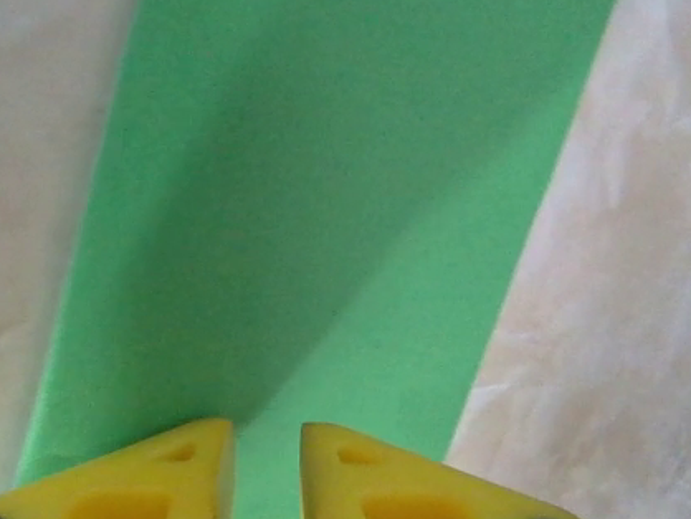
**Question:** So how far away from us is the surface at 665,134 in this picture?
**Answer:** 0.170 m

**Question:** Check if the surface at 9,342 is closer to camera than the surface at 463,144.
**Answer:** Yes

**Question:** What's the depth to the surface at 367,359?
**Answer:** 0.118 m

